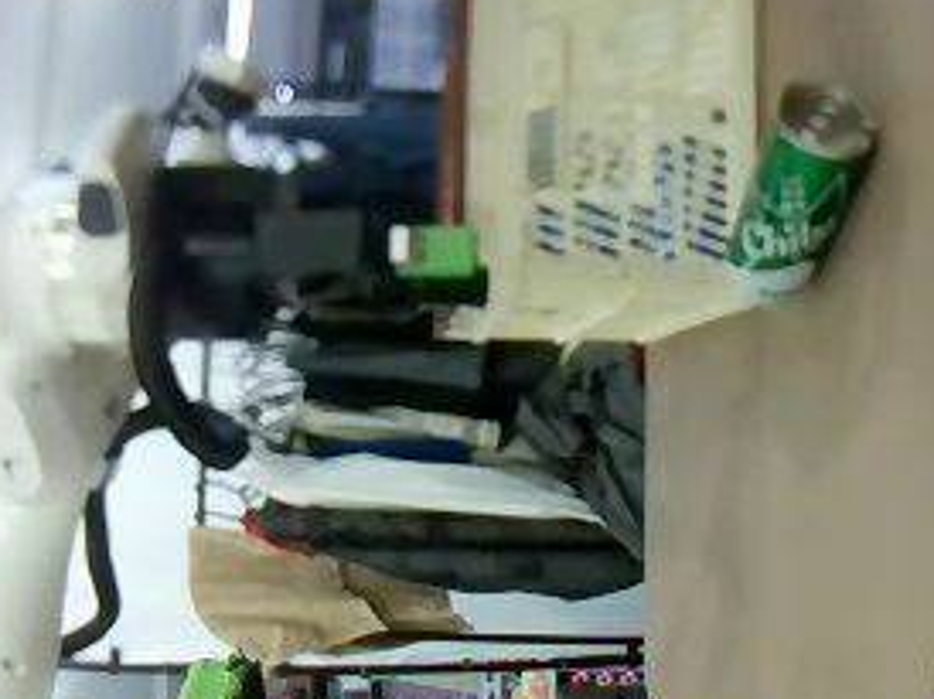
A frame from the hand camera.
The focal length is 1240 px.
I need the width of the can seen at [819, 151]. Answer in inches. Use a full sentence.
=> The width of the can seen at [819, 151] is 2.0in.
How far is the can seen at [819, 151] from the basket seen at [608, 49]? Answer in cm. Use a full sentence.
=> From the can seen at [819, 151] to the basket seen at [608, 49] it is 24.0cm.
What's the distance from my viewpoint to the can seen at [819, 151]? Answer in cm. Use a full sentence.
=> Relative to the camera, the can seen at [819, 151] sits at a depth of 60.9cm.
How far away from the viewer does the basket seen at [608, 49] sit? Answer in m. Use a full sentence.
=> The distance from the camera to the basket seen at [608, 49] is 0.810m.
